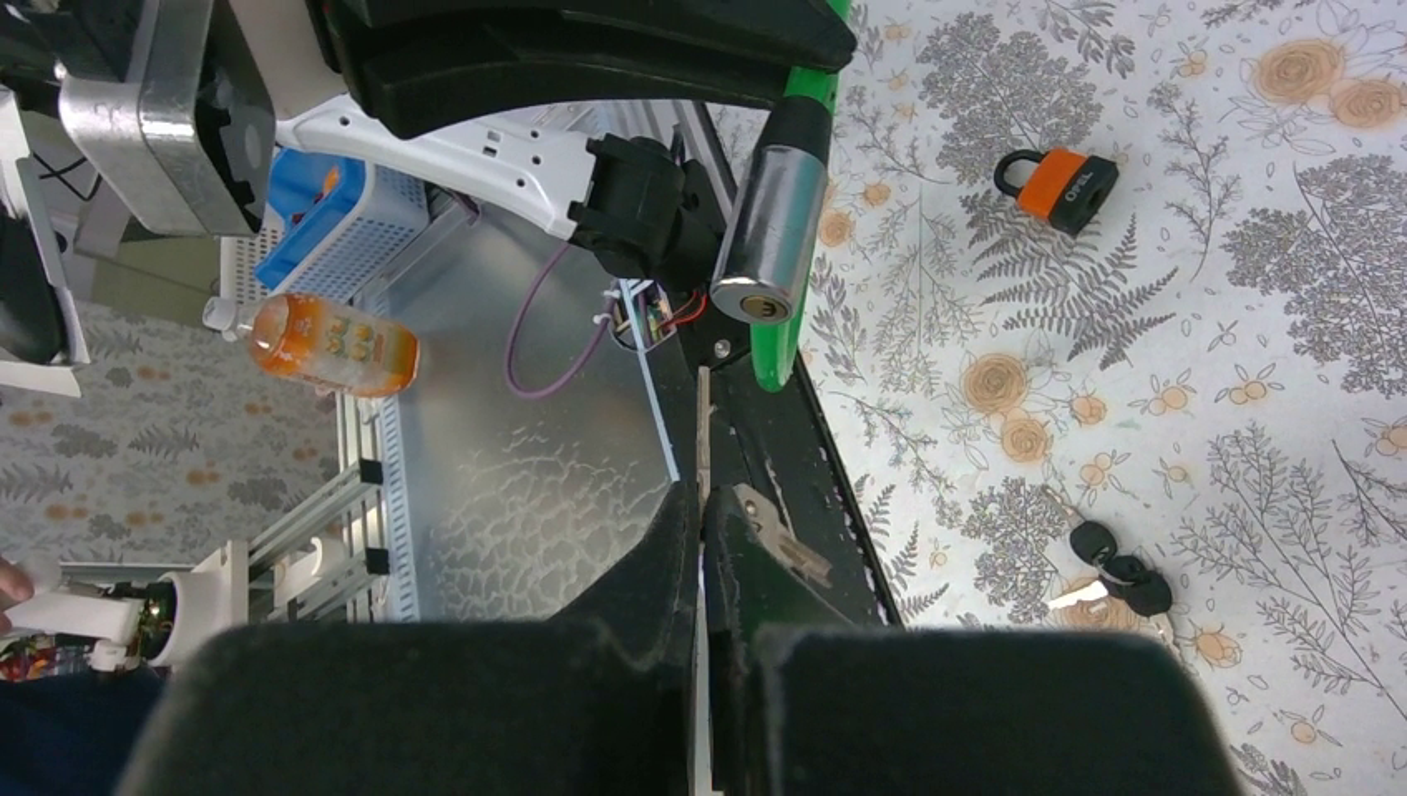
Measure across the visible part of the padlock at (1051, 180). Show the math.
Actual size ≈ 4.3 cm
Opposite edges: (1033, 214), (1068, 152)
Size in the image = √((1068 − 1033)² + (214 − 152)²) = 71 px
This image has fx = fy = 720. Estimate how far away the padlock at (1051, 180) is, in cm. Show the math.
Distance from the camera = focal length × actual size ÷ size in the image = 720 × 4.3 ÷ 71 = 43.6 cm
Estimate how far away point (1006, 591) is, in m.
0.43
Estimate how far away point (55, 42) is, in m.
0.13
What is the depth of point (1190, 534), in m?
0.38
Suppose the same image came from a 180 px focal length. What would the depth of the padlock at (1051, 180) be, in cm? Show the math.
Distance from the camera = focal length × actual size ÷ size in the image = 180 × 4.3 ÷ 71 = 10.9 cm
